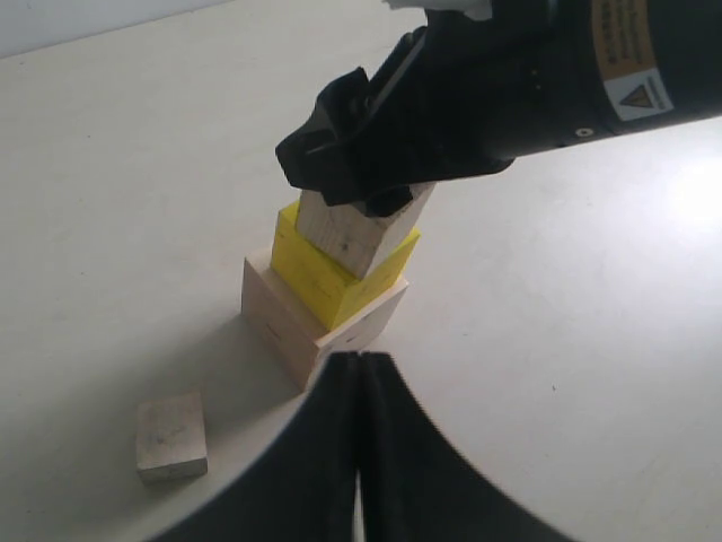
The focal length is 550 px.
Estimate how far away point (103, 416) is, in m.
0.368
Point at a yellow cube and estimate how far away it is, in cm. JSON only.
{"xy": [327, 288], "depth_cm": 31.5}
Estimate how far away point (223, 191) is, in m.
0.487
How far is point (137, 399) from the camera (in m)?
0.378
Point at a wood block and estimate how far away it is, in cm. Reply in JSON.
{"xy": [172, 452], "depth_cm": 32.8}
